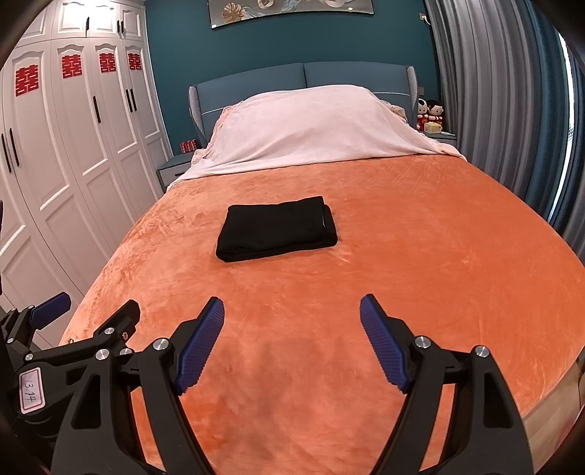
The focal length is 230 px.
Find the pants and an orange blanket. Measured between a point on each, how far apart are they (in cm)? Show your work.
Pants: pixel (276, 228), depth ≈ 60.8 cm
Orange blanket: pixel (421, 255), depth ≈ 48.0 cm
Difference in the image plane ≈ 35.7 cm
Depth difference = 60.8 - 48.0 = 12.8 cm
Straight-line distance = √(difference in the image plane² + depth difference²) = √(35.7² + 12.8²) = 37.9 cm
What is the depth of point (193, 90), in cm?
146.6
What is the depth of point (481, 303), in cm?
33.4
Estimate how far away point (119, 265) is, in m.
0.60
